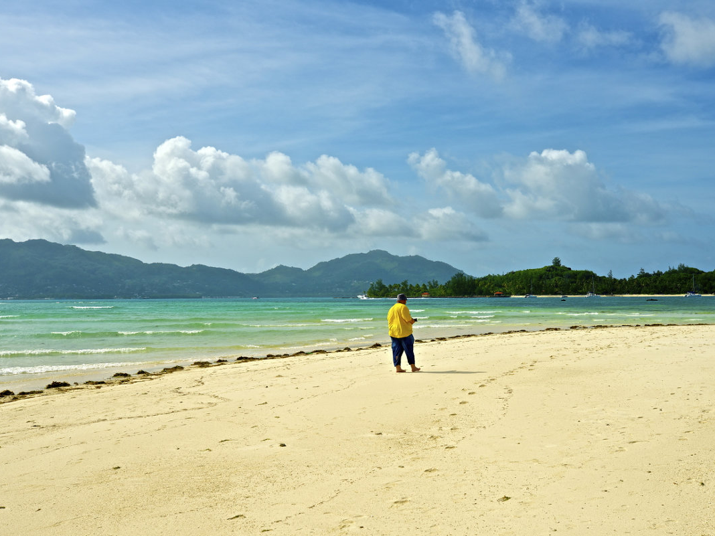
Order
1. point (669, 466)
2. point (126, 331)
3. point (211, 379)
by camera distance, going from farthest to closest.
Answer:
point (126, 331), point (211, 379), point (669, 466)

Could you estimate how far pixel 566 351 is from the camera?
15.6m

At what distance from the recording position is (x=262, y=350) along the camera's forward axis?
22.2 meters

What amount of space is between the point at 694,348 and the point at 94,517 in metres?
16.5

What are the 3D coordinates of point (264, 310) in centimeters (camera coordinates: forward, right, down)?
(7578, -1346, 610)

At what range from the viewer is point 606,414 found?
746cm

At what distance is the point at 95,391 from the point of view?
11.6 meters

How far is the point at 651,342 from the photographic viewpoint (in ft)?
58.6

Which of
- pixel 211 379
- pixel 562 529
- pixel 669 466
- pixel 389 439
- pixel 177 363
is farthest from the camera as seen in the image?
pixel 177 363

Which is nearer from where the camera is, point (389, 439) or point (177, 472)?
point (177, 472)

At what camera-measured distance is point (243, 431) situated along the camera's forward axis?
7.22 m

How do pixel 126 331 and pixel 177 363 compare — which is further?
pixel 126 331

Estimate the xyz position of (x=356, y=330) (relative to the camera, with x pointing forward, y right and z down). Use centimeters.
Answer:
(3314, -8, 391)

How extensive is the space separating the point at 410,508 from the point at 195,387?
322 inches

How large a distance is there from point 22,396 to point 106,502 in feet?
27.1

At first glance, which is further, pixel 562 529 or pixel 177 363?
pixel 177 363

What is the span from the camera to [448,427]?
7067 mm

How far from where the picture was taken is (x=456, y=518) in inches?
164

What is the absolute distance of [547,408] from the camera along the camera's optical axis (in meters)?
7.97

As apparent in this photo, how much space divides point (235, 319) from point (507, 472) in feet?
147

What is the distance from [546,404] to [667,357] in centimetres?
710

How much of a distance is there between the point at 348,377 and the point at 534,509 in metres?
7.75

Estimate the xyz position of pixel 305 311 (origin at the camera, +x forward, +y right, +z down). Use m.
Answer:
(70.37, -6.94, 5.83)
